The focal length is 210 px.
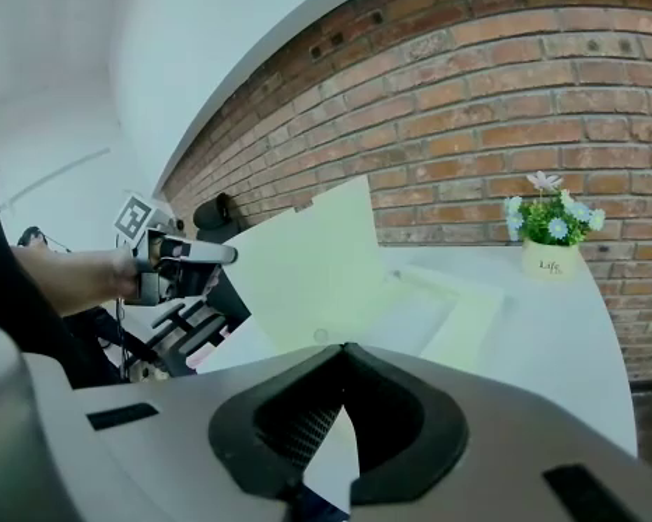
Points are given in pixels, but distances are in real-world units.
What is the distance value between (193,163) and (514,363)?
1671mm

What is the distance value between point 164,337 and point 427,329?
112.31 inches

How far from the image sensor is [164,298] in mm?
284

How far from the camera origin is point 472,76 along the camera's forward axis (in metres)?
0.286

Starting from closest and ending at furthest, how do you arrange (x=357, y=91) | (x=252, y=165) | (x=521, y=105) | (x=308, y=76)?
1. (x=521, y=105)
2. (x=357, y=91)
3. (x=308, y=76)
4. (x=252, y=165)

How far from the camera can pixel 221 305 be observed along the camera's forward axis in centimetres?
125.2

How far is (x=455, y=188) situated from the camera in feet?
1.479

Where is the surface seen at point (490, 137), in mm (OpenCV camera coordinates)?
(360, -267, 338)

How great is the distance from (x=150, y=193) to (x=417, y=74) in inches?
94.83

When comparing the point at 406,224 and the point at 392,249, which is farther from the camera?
the point at 392,249

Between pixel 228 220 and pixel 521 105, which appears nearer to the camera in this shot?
pixel 521 105

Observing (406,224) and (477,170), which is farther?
(406,224)

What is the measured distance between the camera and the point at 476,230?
473 millimetres

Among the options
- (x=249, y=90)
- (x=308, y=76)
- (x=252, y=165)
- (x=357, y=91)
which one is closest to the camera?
(x=357, y=91)

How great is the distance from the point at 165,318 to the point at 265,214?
914mm

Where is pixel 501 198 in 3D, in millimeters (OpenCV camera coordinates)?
(418, -144, 392)

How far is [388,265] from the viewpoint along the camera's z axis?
1.941 feet

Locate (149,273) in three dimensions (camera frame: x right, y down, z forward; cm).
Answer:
(-25.2, 2.2, 25.8)

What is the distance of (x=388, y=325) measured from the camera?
414 mm

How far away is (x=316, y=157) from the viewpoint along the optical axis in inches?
25.38

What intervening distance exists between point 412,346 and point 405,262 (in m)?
0.276

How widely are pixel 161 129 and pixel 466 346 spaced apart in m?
1.566

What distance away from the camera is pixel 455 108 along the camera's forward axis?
1.141 feet
